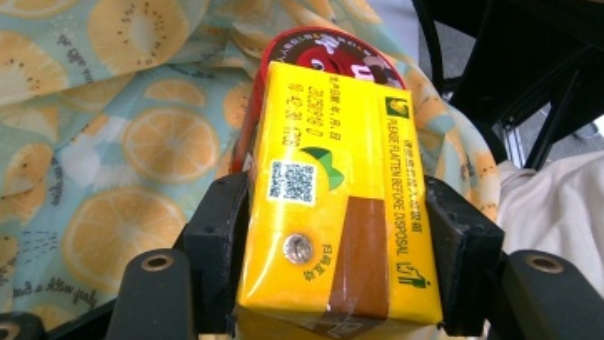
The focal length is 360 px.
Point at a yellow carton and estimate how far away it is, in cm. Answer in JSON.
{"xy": [339, 287], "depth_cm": 7.3}
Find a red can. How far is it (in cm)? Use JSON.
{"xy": [321, 49], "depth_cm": 15.0}
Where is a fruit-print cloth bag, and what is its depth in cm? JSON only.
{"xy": [92, 85], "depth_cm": 18.1}
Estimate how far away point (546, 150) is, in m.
1.255
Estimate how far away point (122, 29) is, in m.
0.168
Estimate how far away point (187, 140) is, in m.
0.201
